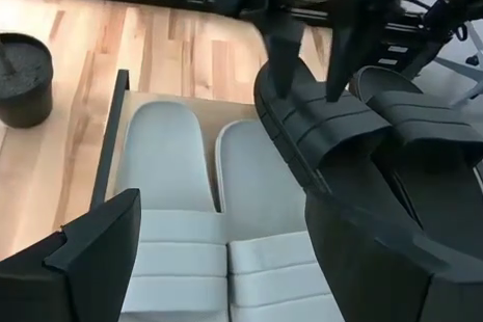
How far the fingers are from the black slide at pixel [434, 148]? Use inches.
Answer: 14.3 inches
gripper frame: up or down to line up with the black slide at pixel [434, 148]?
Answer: down
